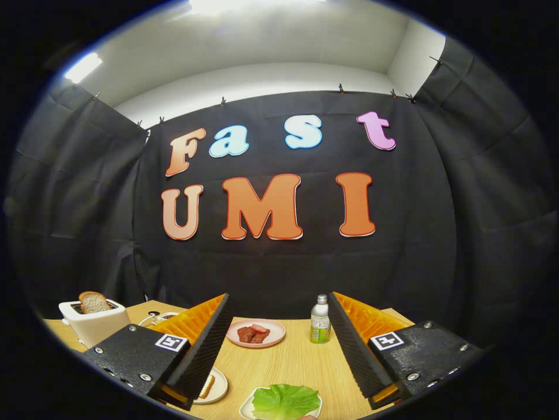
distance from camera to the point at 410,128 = 854 mm
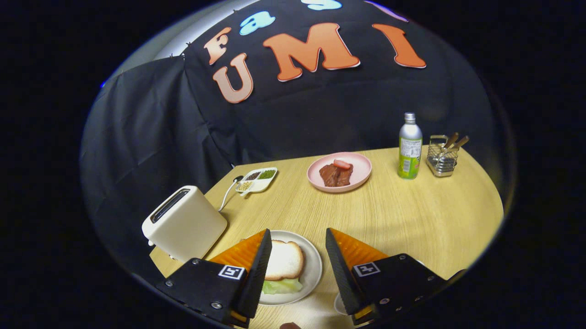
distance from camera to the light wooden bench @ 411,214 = 234 mm
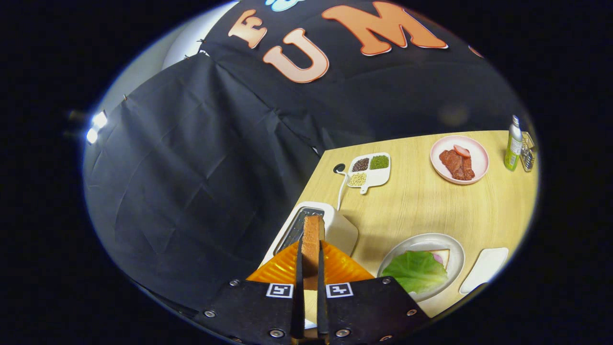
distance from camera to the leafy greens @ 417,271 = 204 mm
